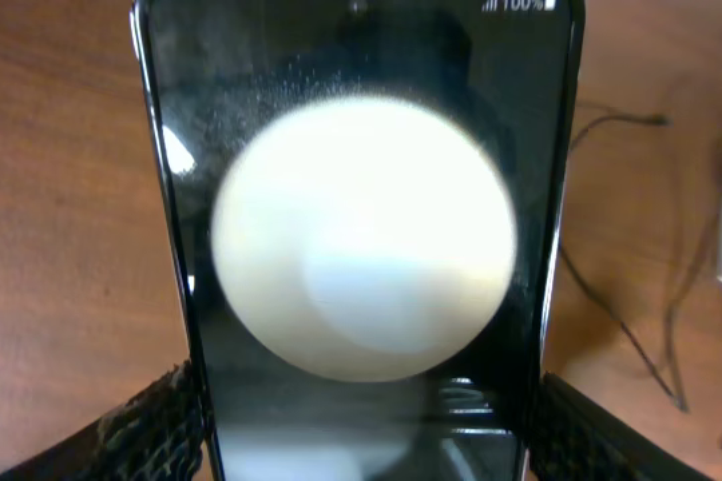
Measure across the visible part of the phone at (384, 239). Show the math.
Actual span ≈ 8.0 cm
Edges: (170, 239), (556, 239)
Span in pixels = 556 − 170 = 386 px
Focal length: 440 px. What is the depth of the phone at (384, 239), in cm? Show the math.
Depth = focal length × actual span ÷ span in pixels = 440 × 8.0 ÷ 386 = 9.1 cm
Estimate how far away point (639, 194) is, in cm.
53.9
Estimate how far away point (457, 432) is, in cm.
10.4
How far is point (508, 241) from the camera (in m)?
0.09
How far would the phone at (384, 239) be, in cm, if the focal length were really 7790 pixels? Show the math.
Depth = focal length × actual span ÷ span in pixels = 7790 × 8.0 ÷ 386 = 161.5 cm
